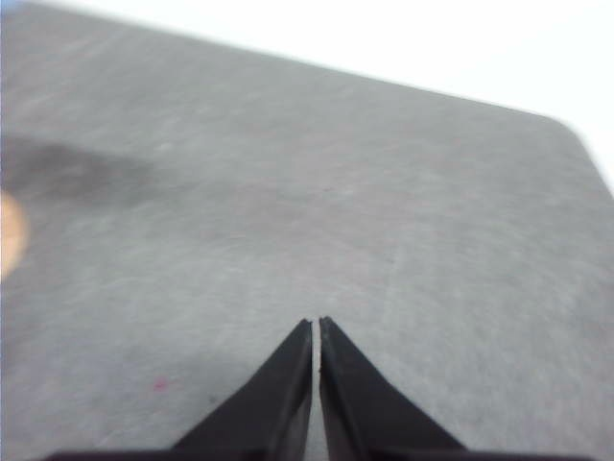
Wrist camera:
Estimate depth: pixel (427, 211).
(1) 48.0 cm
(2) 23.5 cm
(1) 48.0 cm
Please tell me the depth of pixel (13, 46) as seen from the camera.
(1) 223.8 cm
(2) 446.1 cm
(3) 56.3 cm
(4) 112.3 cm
(3) 56.3 cm
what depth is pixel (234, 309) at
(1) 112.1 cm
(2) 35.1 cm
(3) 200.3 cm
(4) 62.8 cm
(2) 35.1 cm
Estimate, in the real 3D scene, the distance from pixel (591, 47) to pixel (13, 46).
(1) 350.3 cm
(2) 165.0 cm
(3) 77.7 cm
(3) 77.7 cm
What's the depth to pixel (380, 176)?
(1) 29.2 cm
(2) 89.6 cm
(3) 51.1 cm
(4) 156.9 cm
(3) 51.1 cm
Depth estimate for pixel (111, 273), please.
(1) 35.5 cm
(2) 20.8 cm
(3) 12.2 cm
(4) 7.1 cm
(1) 35.5 cm
